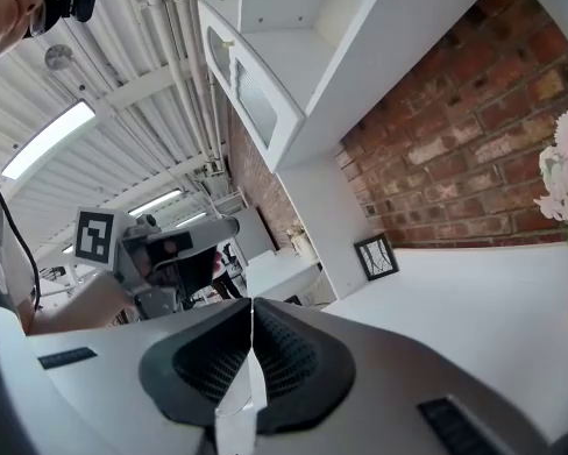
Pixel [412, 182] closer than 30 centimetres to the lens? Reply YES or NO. NO.
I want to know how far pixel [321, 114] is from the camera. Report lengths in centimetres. 32.5
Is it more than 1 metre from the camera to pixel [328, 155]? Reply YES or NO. NO.
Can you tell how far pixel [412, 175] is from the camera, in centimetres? 47.5
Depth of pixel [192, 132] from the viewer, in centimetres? 226.8
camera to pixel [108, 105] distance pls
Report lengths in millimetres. 882
